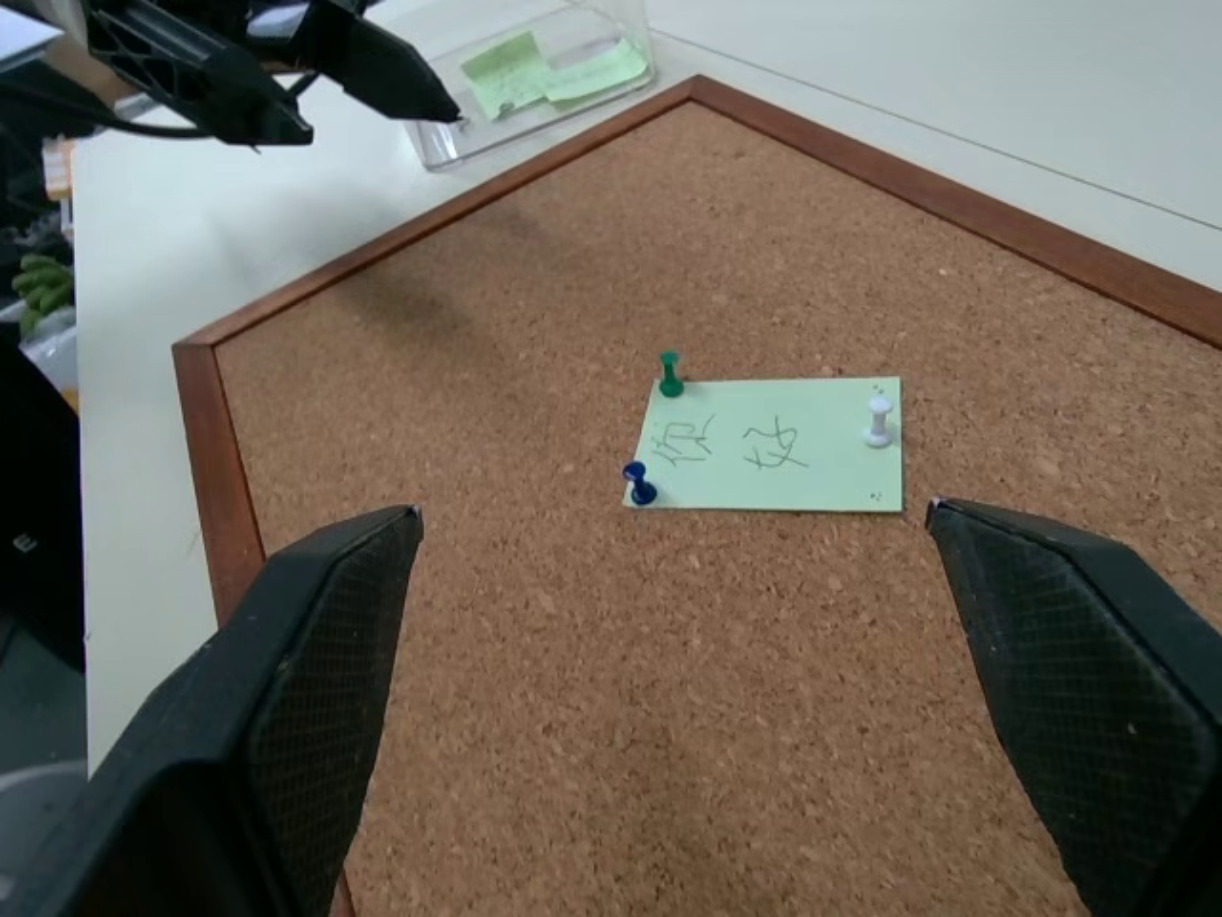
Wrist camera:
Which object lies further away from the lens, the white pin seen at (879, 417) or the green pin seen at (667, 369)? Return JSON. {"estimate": "green pin"}
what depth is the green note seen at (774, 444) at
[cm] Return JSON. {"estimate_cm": 21.9}
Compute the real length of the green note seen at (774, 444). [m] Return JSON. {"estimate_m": 0.075}
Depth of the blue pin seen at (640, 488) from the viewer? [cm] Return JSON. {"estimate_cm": 21.5}
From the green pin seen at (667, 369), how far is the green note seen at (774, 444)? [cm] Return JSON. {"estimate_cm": 4.3}
